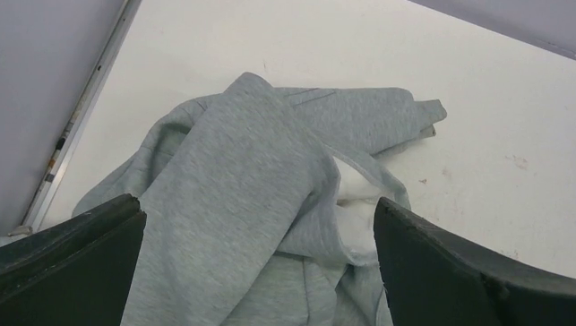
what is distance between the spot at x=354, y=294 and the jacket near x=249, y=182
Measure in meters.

0.159

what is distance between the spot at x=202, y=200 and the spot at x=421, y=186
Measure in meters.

0.323

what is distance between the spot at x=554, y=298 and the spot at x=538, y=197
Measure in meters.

0.610

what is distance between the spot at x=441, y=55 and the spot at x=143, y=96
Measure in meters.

0.445

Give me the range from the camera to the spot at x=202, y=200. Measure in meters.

0.356

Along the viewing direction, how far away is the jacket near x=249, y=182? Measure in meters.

0.375

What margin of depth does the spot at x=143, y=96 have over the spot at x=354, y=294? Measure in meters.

0.100

